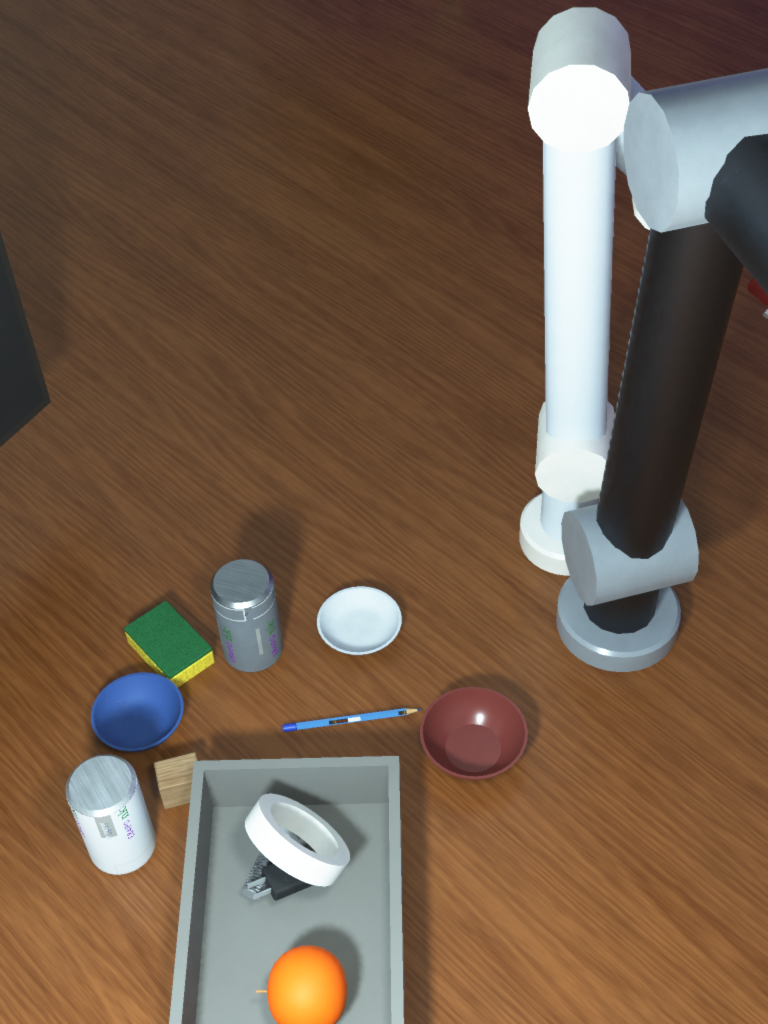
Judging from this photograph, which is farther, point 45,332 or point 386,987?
point 45,332

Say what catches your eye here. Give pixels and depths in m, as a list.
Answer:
- bowl (473, 733): 1.446 m

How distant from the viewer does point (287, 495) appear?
5.515ft

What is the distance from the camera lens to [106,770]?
1.295m

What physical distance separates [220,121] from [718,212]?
1395 millimetres

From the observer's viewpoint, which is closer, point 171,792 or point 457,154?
point 171,792

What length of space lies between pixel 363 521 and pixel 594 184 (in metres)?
0.567

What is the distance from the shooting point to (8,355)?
5.063 feet

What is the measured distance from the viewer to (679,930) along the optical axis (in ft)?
4.268

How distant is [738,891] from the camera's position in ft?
4.346

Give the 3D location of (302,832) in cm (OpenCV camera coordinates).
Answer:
(-7.8, 30.8, 133.3)

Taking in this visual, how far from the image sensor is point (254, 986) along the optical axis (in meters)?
1.276

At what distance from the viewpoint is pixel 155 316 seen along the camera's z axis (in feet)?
6.262

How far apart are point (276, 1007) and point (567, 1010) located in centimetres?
26.4

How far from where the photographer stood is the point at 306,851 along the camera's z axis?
1250 millimetres

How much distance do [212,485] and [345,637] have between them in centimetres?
28.9

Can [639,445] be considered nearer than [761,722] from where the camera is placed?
Yes

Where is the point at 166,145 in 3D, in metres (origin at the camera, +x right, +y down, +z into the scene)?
(-0.341, -0.575, 2.180)
